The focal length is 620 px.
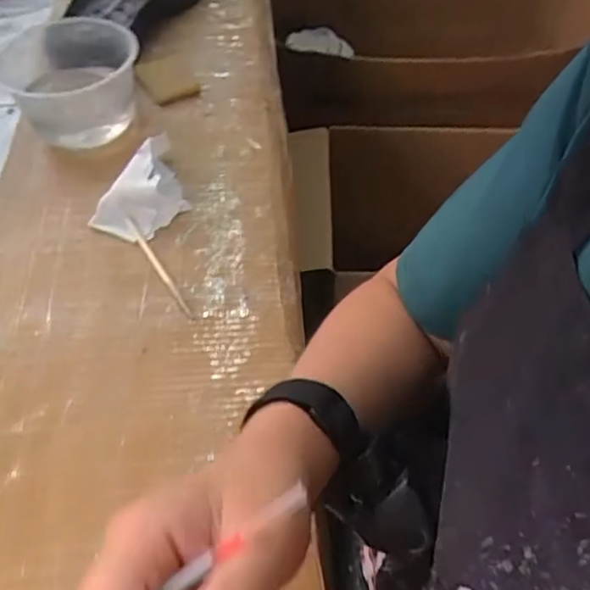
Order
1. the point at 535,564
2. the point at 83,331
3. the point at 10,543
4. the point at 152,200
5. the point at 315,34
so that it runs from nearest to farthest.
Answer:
the point at 535,564, the point at 10,543, the point at 83,331, the point at 152,200, the point at 315,34

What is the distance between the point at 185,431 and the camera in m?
0.427

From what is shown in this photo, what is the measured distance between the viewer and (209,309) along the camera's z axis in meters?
0.488

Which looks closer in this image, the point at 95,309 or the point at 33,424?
the point at 33,424

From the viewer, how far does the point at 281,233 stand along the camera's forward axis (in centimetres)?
55.5

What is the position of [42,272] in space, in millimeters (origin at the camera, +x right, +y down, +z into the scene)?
(-205, -18, 505)

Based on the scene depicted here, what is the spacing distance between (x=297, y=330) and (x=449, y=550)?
0.261 m

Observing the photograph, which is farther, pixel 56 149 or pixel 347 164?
pixel 347 164

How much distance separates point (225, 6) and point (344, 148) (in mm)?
347

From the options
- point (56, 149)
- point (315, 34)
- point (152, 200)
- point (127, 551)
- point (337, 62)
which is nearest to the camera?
point (127, 551)

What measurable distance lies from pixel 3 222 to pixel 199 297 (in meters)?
0.190

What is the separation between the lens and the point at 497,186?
0.306m

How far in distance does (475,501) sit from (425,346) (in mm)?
129

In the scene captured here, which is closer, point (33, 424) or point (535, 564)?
point (535, 564)

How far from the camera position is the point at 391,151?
1.092 m

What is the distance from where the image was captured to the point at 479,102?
1.152 m

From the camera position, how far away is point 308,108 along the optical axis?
3.815ft

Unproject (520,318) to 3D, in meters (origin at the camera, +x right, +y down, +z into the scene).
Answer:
(0.092, 0.009, 0.252)

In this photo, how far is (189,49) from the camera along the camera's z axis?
0.736 metres

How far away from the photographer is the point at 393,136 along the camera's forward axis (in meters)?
1.074

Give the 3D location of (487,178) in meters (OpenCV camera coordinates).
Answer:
(0.099, -0.060, 0.318)

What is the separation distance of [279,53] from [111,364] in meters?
0.764

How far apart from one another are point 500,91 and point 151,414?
990mm
